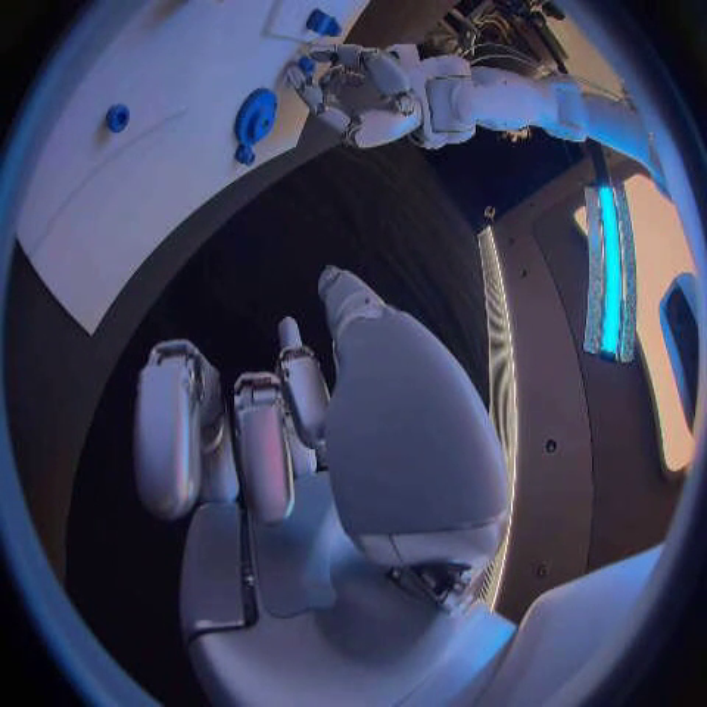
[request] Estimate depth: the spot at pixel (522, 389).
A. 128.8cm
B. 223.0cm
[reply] A. 128.8cm
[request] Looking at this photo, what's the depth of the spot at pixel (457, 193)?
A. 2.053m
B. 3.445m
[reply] A. 2.053m
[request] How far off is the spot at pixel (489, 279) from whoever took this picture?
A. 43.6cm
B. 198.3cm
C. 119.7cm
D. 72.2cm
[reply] B. 198.3cm
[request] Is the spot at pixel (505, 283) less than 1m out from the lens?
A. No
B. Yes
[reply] A. No
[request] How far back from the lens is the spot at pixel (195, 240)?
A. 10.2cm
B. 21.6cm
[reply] B. 21.6cm
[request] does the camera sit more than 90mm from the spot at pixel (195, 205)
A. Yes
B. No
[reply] A. Yes
